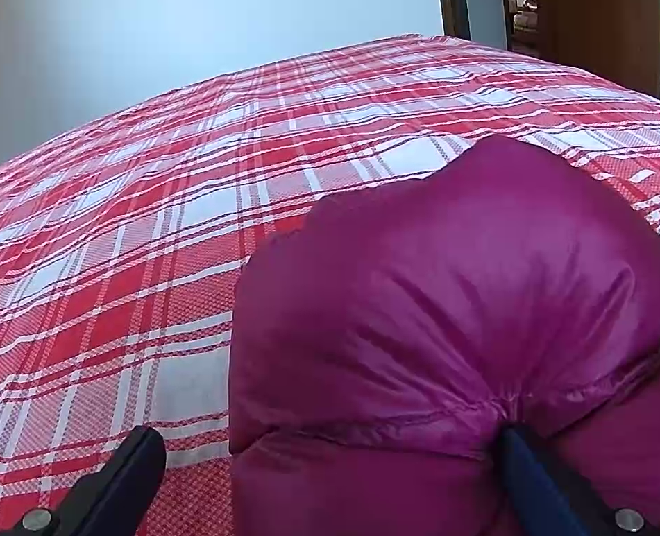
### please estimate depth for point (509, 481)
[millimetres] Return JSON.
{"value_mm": 89}

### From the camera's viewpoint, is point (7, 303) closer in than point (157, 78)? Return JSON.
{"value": true}

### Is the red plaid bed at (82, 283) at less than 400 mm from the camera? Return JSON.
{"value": true}

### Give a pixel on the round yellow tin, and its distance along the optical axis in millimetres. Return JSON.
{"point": null, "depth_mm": null}

